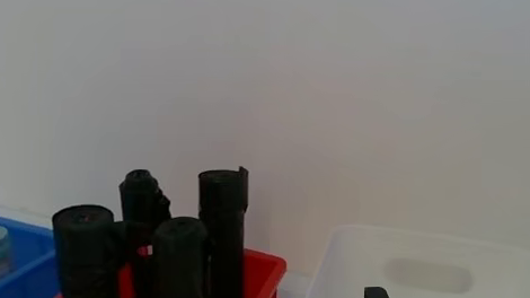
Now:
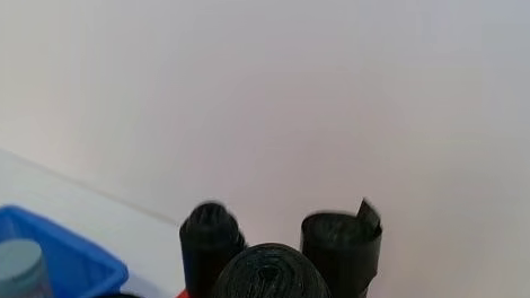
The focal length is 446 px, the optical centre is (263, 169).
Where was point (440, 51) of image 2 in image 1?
[279, 73]
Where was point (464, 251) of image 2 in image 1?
[314, 205]
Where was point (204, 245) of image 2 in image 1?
[136, 191]
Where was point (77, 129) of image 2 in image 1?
[21, 160]
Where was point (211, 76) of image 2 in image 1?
[134, 103]
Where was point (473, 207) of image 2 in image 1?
[314, 172]
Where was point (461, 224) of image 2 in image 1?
[310, 186]
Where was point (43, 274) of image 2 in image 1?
[9, 248]
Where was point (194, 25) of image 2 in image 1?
[120, 68]
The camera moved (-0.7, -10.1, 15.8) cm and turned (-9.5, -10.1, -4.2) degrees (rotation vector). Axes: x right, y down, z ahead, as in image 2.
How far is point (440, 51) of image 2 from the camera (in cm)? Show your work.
Match in image 1: (279, 73)
Lens distortion: small
With the camera's turn undone = (279, 73) rotated by (9.5, 10.1, 4.2) degrees = (373, -7)
Shift in x = 373 − 440 = -67 px
Pixels from centre = 373 − 263 = 110 px
Depth = (focal length × move right − pixels from centre × move ahead) / shift = (446 × (-0.7) − 110 × 15.8) / (-67) = (-312.2 − 1738) / (-67) = -2050.2 / (-67) = 30.6 cm
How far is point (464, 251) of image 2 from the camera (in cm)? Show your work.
Match in image 1: (314, 205)
Lens distortion: small
With the camera's turn undone = (314, 205) rotated by (9.5, 10.1, 4.2) degrees = (396, 137)
Shift in y = 137 − 251 = -114 px
Pixels from centre = 137 − 169 = -32 px
Depth = (focal length × move down − pixels from centre × move ahead) / shift = (446 × (-10.1) − (-32) × 15.8) / (-114) = (-4504.6 − (-505.6)) / (-114) = -3999 / (-114) = 35.1 cm
